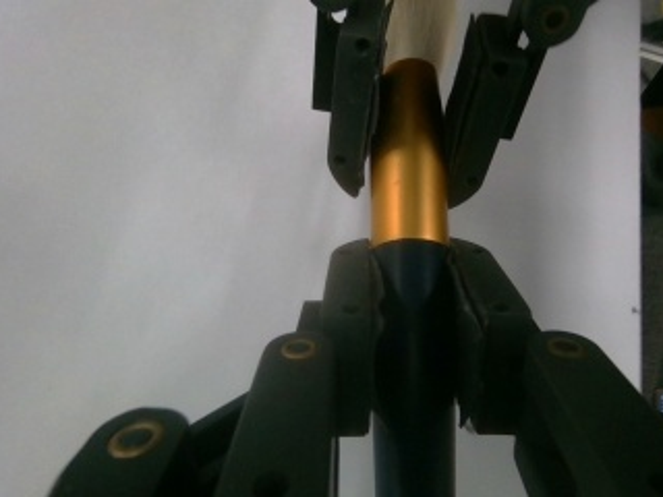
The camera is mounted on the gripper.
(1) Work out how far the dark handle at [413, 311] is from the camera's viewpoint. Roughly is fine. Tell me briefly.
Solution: The dark handle at [413, 311] lies at roughly 3 inches from the camera.
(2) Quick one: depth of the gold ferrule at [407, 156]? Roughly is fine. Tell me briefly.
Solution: Seen from the camera, the gold ferrule at [407, 156] lies at a depth of 3 inches.
